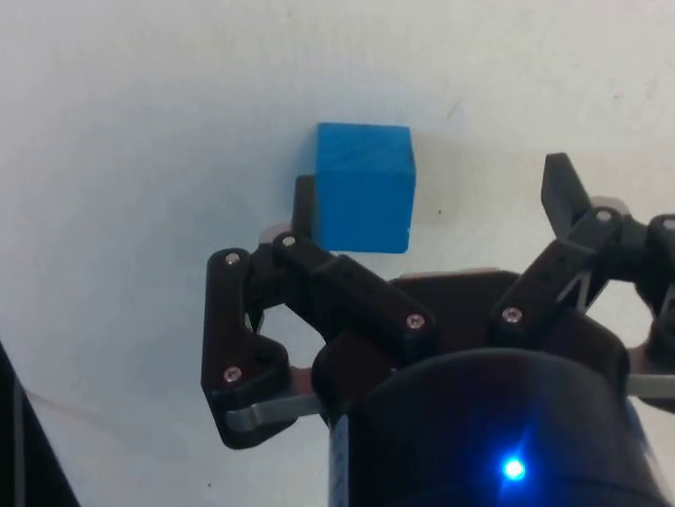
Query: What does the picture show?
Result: An open black robotic gripper is positioned around a blue block on a white surface.
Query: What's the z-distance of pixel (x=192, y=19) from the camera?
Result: 31.5 centimeters
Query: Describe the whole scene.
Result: A black two-fingered gripper with silver screws reaches in from the bottom of the view, with a blue light glowing on its body. A plain blue block sits between its open fingers, close to the left one. The surface beneath is whitish with a few small specks, and a dark area shows at the lower left corner.
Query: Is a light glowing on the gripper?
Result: Yes, a blue one.
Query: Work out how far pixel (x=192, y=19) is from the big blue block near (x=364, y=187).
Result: 11.7 centimeters
